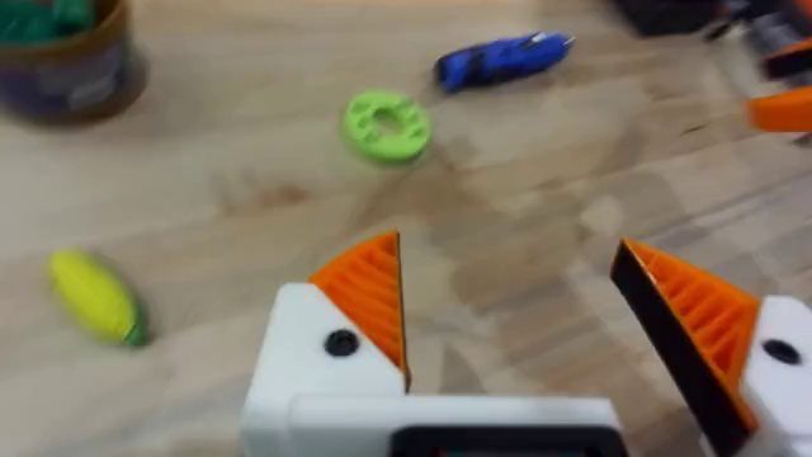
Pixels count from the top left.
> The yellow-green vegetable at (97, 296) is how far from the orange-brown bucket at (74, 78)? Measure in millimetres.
It comes to 166 millimetres.
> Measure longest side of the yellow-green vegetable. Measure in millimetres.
Somewhere around 90 millimetres.
